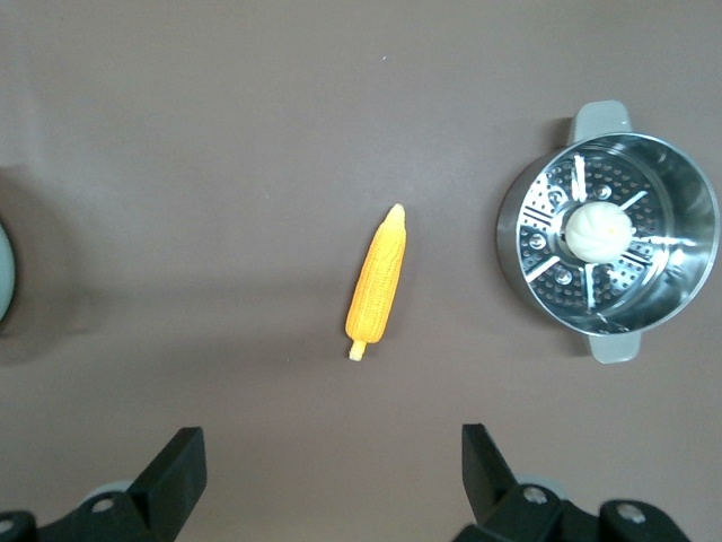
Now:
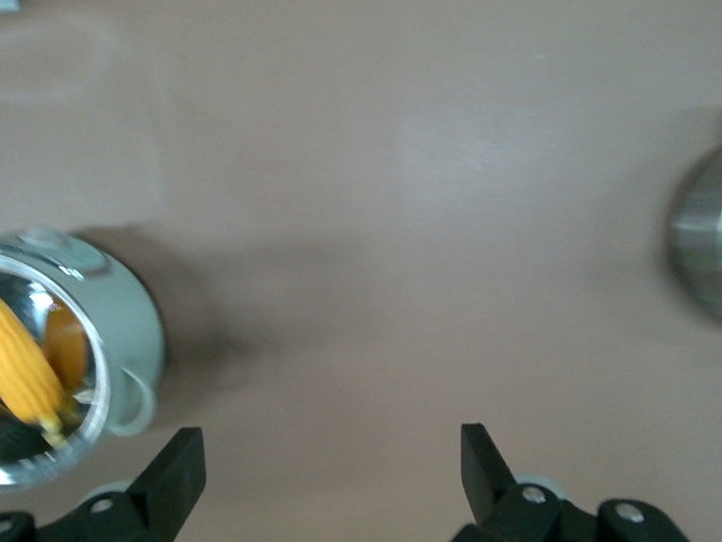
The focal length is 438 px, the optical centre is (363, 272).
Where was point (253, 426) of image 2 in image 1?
[96, 373]
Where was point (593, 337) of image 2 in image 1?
[423, 324]
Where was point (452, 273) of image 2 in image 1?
[294, 248]
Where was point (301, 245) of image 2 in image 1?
[157, 206]
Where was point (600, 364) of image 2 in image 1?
[428, 351]
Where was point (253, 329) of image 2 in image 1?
[105, 279]
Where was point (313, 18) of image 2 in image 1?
[186, 2]
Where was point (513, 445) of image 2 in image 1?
[342, 421]
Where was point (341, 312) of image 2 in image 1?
[188, 273]
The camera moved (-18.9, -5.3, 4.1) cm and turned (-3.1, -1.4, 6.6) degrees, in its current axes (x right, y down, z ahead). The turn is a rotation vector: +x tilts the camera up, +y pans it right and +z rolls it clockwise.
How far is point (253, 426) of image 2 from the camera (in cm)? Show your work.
Same point in image 1: (96, 373)
Lens distortion: small
Without the rotation = (96, 373) rotated by (3.1, 1.4, -6.6) degrees = (125, 376)
Parallax in x = 125 - 253 = -128 px
Pixels from centre = 125 - 363 = -238 px
Depth = (focal length * move right - pixels from centre * move ahead) / parallax = (438 * (-18.9) - (-238) * 4.1) / (-128) = (-8278.2 - (-975.8)) / (-128) = -7302.4 / (-128) = 57.0 cm
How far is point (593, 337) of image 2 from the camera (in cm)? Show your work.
Same point in image 1: (423, 324)
Lens distortion: small
Without the rotation = (423, 324) rotated by (3.1, 1.4, -6.6) degrees = (438, 292)
Parallax in x = 438 - 593 = -155 px
Pixels from centre = 438 - 363 = 75 px
Depth = (focal length * move right - pixels from centre * move ahead) / parallax = (438 * (-18.9) - 75 * 4.1) / (-155) = (-8278.2 - 307.5) / (-155) = -8585.7 / (-155) = 55.4 cm
